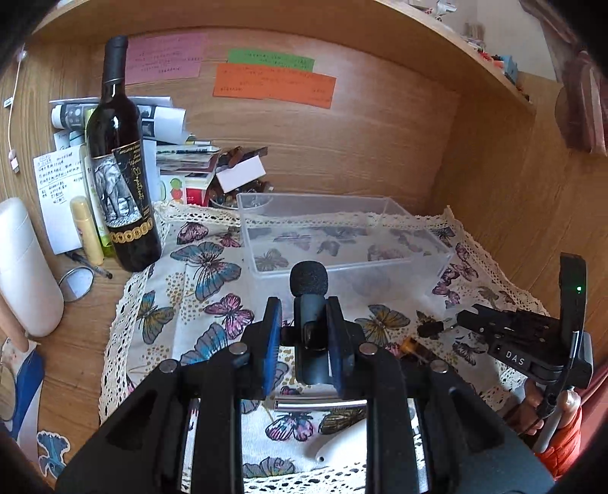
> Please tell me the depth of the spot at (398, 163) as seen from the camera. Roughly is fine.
48 centimeters.
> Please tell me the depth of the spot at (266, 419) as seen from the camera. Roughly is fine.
15 centimeters.
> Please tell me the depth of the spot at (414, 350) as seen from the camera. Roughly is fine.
21 centimeters.
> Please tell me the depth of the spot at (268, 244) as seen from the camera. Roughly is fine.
34 centimeters.
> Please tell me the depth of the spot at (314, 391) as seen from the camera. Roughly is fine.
18 centimeters.
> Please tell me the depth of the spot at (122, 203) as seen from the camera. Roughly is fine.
20 centimeters.
